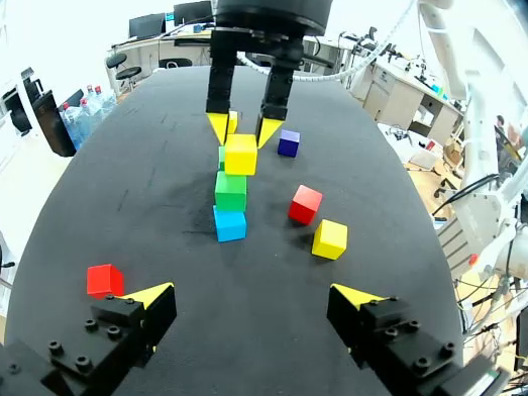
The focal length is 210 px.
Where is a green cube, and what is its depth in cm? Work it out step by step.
Position in the image: (231, 190)
Edge pixels: (230, 211), (231, 175)
Span in the image = sqrt((231 - 230)^2 + (211 - 175)^2) = 36 px
Real span ≈ 3.6 cm
Distance from the camera = focal length * real span / span in the image = 210 * 3.6 / 36 = 21.0 cm
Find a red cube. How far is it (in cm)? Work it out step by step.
Position in the image: (305, 204)
Edge pixels: (297, 221), (312, 189)
Span in the image = sqrt((312 - 297)^2 + (221 - 189)^2) = 35 px
Real span ≈ 4.3 cm
Distance from the camera = focal length * real span / span in the image = 210 * 4.3 / 35 = 25.8 cm
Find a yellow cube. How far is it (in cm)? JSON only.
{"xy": [332, 234], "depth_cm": 21.4}
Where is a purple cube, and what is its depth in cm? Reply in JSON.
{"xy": [289, 138], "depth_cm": 31.0}
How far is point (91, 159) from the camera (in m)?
0.310
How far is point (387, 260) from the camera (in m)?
0.229
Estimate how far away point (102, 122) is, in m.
0.390
